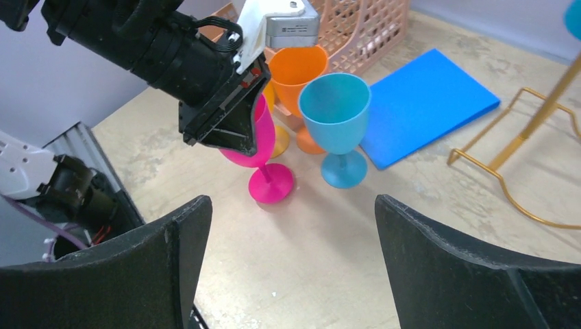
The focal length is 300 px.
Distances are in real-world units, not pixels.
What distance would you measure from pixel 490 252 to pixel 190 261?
0.102 m

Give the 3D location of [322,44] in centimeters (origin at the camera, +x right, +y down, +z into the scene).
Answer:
(5.3, -25.1, 59.9)

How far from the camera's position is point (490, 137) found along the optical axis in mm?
460

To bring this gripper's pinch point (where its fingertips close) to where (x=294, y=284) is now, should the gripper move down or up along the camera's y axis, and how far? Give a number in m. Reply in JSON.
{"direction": "down", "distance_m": 0.144}

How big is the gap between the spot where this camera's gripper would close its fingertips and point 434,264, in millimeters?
77

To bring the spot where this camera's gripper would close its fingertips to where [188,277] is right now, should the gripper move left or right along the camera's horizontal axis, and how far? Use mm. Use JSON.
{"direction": "left", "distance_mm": 40}

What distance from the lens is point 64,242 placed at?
0.521m

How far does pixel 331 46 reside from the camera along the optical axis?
2.027 ft

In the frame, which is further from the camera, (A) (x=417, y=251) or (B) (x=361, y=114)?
(B) (x=361, y=114)

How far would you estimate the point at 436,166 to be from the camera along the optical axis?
456 millimetres

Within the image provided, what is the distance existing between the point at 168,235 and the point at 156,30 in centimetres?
17.4

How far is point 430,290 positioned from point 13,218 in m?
0.776

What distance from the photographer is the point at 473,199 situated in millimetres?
420

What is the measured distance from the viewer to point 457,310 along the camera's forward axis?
7.4 cm

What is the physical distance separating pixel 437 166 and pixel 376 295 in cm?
21.6

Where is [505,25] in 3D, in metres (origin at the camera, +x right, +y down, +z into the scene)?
(0.391, -0.270, 0.550)

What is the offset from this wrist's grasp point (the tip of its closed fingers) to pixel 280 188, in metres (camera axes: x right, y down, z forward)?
(-0.023, 0.014, 0.322)

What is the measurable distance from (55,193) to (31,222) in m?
0.243

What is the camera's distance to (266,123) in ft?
1.170

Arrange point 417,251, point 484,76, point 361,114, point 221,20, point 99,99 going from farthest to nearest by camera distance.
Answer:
point 99,99
point 484,76
point 361,114
point 221,20
point 417,251

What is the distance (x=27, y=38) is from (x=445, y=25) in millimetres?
817

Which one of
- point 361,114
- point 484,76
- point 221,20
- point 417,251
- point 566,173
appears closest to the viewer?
point 417,251

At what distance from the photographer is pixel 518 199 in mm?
406

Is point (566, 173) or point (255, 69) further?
point (566, 173)

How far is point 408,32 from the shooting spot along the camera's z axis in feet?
2.033

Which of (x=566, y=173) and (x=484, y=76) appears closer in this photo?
(x=566, y=173)

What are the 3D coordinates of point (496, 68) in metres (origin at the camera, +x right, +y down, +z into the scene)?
(0.357, -0.179, 0.524)
